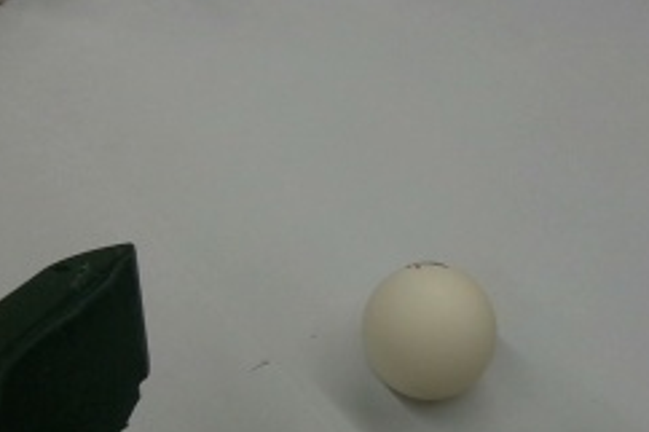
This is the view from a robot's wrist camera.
Find the depth of the white ball near (427, 317). Report lengths in inches.

6.2 inches.

With the gripper opened to 3 inches, will the white ball near (427, 317) fit between the fingers? Return a boolean.

True

